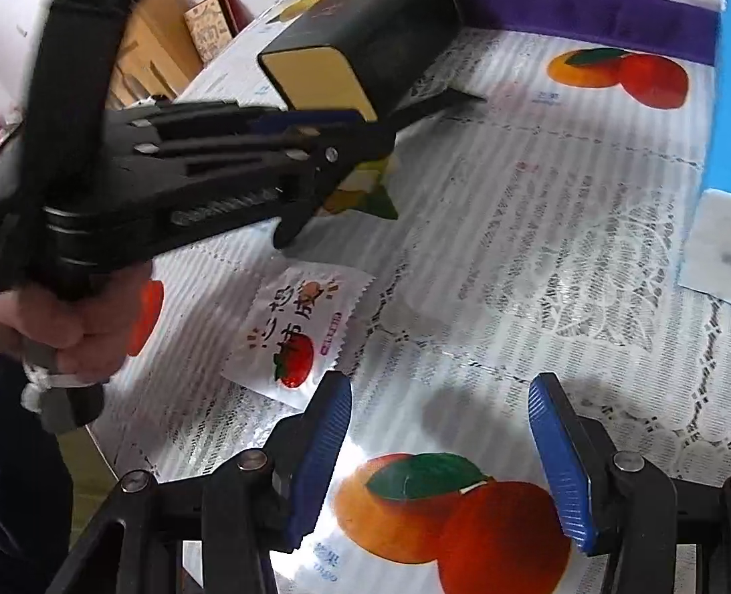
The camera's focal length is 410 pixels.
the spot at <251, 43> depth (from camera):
413 millimetres
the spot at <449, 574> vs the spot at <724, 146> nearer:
the spot at <724, 146>
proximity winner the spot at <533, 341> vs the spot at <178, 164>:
the spot at <178, 164>
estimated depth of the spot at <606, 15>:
169 millimetres
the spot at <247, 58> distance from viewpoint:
389 millimetres
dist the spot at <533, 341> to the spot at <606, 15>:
203 millimetres
